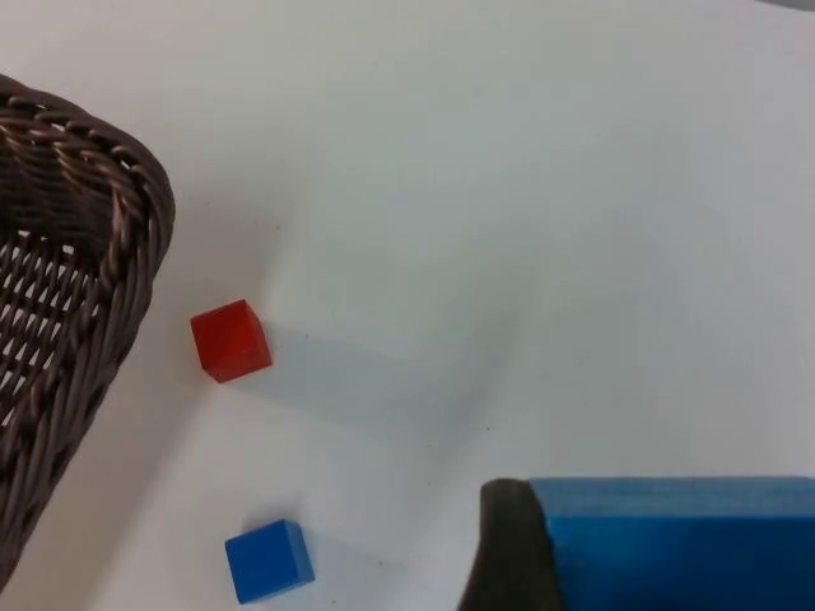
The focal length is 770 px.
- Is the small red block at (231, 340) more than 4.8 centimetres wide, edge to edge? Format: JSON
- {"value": false}
